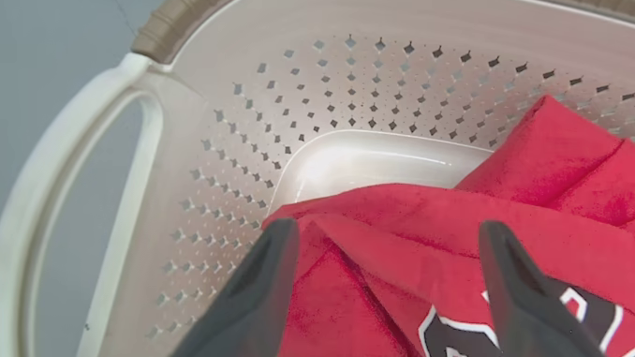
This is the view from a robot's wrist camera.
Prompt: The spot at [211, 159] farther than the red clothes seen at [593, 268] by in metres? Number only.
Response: 0.048

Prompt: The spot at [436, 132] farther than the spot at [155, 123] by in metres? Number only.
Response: 0.078

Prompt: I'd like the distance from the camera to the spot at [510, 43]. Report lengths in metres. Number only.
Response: 0.154

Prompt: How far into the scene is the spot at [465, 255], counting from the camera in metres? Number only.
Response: 0.146

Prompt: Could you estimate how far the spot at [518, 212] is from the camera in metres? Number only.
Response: 0.147

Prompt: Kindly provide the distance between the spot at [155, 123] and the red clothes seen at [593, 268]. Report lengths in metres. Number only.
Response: 0.146

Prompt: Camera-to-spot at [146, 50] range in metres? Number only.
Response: 0.137

